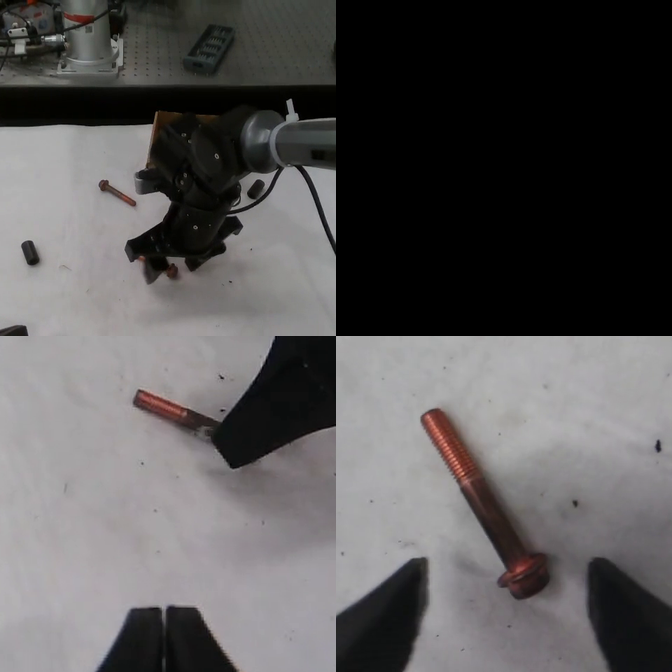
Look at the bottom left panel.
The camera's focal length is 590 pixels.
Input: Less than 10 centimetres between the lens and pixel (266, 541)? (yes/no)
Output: no
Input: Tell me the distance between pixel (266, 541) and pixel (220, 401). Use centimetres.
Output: About 10.1 centimetres.
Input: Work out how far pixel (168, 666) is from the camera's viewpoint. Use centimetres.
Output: That's 10.2 centimetres.
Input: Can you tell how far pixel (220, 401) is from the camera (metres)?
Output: About 0.362 metres.
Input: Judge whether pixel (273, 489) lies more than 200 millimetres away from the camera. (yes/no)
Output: yes
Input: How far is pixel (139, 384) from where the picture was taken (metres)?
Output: Somewhere near 0.334 metres.
